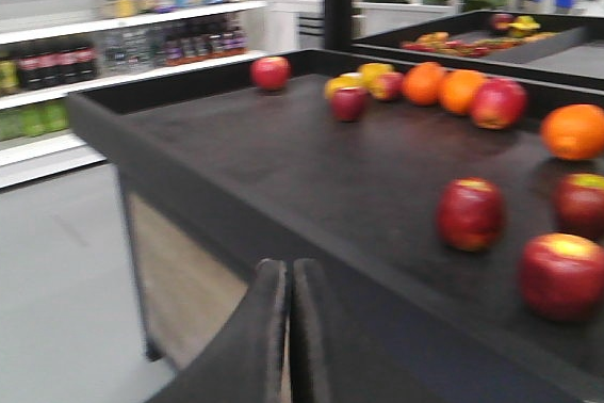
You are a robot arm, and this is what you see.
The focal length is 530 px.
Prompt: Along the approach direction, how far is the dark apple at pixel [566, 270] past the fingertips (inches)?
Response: 11.7

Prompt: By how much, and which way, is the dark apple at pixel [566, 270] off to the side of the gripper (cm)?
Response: right: 24.6

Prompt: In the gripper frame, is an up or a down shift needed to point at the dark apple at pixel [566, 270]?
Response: down

